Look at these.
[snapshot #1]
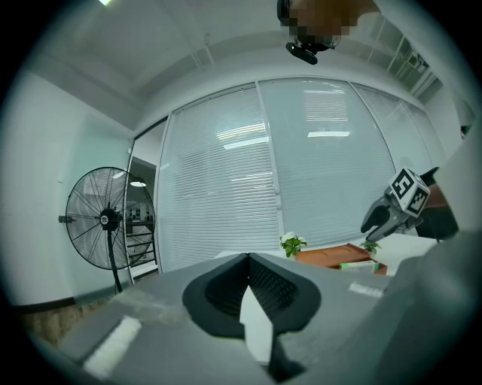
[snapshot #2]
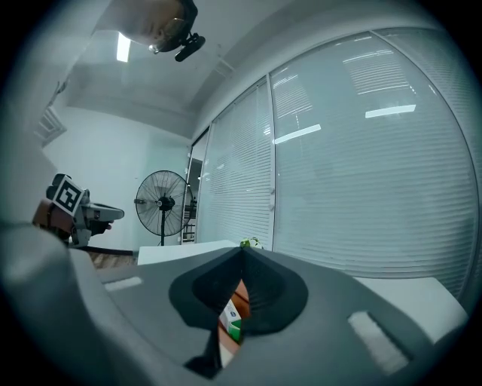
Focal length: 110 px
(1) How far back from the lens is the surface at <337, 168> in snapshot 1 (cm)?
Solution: 61.1 cm
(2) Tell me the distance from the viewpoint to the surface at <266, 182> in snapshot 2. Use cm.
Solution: 66.8 cm
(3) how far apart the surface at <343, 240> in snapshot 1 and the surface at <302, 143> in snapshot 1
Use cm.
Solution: 69.7 cm
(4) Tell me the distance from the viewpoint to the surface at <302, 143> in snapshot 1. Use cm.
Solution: 68.2 cm
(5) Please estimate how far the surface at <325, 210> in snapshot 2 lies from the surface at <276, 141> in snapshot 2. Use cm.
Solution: 45.9 cm
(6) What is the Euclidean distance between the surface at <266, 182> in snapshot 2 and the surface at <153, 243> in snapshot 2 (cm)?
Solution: 213.0 cm
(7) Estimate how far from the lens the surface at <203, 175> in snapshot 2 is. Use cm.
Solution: 139.7 cm
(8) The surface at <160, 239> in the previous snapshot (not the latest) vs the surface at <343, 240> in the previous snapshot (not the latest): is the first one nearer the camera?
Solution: Nope
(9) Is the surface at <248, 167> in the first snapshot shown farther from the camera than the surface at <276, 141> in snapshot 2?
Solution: Yep
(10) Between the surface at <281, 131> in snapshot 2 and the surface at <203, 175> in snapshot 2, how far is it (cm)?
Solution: 107.7 cm
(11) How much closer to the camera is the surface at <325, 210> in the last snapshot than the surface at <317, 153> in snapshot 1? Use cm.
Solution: 24.0 cm
